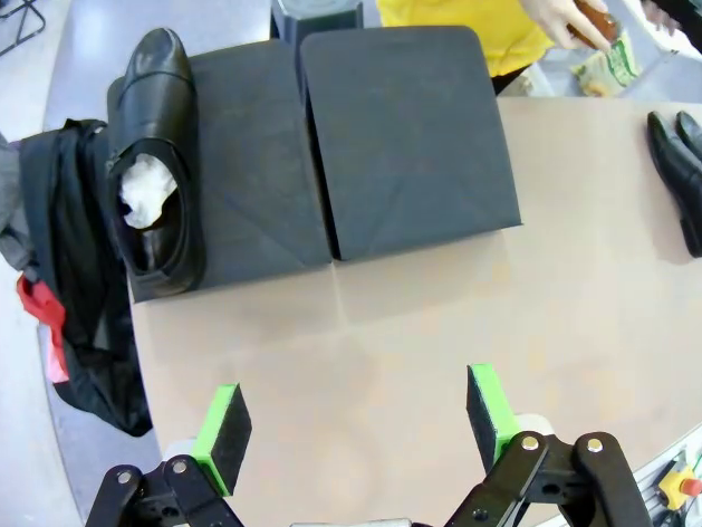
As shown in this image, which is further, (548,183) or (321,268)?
(548,183)

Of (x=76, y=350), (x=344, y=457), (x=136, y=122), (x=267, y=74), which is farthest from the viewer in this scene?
(x=76, y=350)

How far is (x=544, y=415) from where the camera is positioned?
0.457 m

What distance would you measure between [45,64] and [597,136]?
94.43 inches

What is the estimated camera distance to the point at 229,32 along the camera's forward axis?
1.610m

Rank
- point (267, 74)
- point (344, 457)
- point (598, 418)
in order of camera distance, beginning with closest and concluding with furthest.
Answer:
1. point (267, 74)
2. point (344, 457)
3. point (598, 418)

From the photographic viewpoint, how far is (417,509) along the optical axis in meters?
0.422

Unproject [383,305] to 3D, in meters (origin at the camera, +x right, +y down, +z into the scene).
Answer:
(0.038, 0.049, 0.468)

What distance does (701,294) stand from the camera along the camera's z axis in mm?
517

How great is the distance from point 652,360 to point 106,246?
1.022 meters

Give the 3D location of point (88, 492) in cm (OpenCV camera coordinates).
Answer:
(-101.7, 88.1, 115.0)

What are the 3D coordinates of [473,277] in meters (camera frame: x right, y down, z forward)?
(0.151, 0.017, 0.484)

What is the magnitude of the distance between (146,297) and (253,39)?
162.1cm

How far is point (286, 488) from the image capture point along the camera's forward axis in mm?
415

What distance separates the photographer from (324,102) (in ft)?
1.313

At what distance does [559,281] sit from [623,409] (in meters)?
0.219

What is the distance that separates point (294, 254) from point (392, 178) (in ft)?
0.420

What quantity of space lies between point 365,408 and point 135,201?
0.325 metres

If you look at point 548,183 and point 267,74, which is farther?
point 548,183

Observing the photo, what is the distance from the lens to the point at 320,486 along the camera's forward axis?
0.419 m

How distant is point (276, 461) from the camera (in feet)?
1.381

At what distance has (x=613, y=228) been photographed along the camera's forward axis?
1.705 feet

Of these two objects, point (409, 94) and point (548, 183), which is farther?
point (548, 183)
